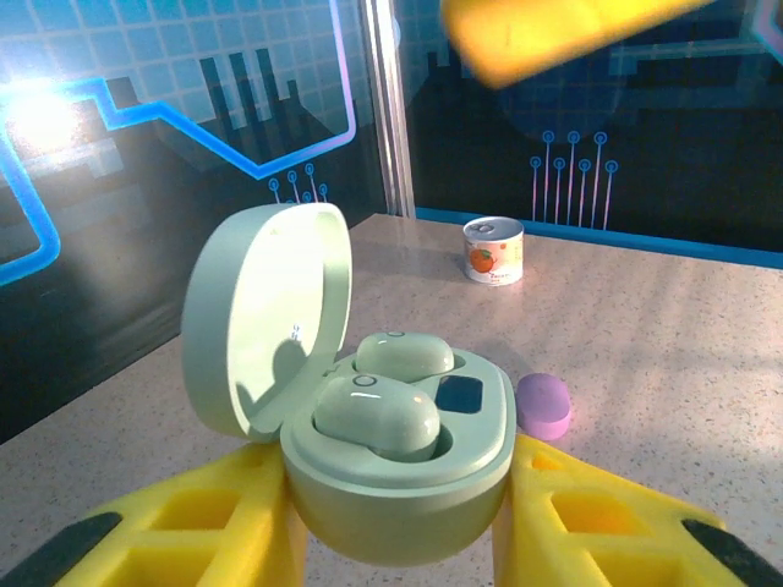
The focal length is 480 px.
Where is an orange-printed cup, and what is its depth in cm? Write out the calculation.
Pixel: (493, 237)
Edge pixels: (493, 217), (493, 284)
Size in the image = 284 − 217 = 67 px
Actual size ≈ 9.0 cm
Distance from the camera = focal length × actual size / size in the image = 480 × 9.0 / 67 = 64.5 cm
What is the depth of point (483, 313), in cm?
55.0
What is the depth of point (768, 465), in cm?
33.7
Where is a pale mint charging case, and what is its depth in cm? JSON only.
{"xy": [267, 300], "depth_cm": 9.1}
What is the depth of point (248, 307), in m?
0.09
